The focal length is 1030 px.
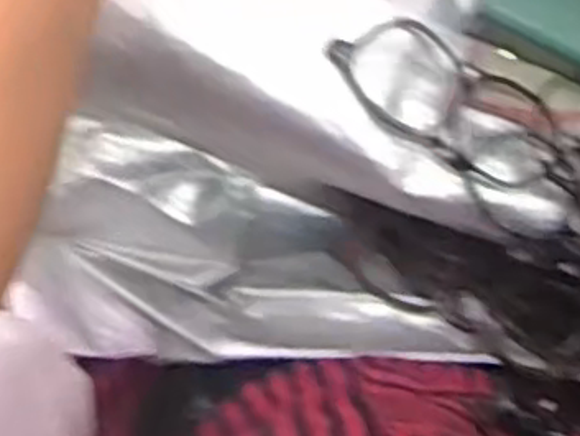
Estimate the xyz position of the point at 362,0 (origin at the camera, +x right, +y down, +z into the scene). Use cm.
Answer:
(3.6, -10.9, 51.1)

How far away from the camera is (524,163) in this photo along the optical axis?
504 millimetres

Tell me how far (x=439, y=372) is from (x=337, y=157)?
0.116 meters

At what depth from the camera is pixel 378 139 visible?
50.8cm

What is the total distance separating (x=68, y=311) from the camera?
544 millimetres

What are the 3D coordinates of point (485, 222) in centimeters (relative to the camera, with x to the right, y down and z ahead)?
(9.6, 0.3, 50.1)

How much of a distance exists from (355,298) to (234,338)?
0.069m

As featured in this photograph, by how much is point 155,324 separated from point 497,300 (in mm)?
171

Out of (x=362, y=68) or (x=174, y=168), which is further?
(x=174, y=168)

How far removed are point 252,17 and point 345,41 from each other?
0.047 metres

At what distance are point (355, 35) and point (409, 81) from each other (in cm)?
3.8

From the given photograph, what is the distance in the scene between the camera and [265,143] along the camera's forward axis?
1.783 feet

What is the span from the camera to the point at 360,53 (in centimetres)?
50.5

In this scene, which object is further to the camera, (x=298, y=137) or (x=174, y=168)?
(x=174, y=168)

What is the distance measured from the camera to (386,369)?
49.0 centimetres

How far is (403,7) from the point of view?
0.511 meters

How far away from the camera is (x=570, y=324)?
49.4 cm

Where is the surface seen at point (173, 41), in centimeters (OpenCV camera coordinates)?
(-5.5, -8.5, 50.6)

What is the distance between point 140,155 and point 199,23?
0.107 m

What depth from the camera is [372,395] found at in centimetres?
45.6
